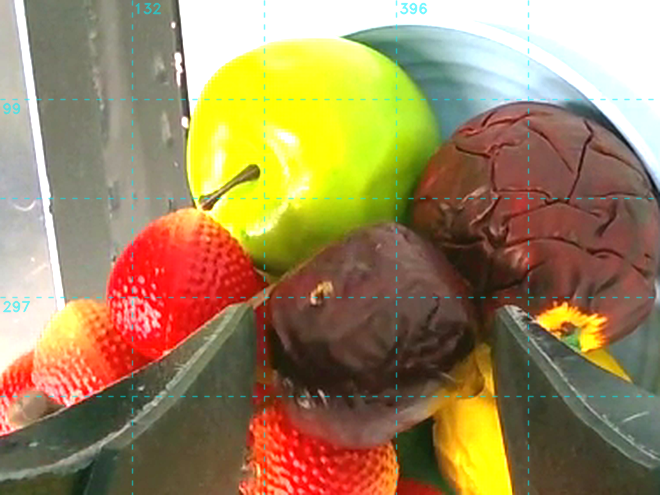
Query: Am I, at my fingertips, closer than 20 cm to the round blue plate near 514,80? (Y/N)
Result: Y
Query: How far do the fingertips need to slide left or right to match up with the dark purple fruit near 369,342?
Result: left 0.1 cm
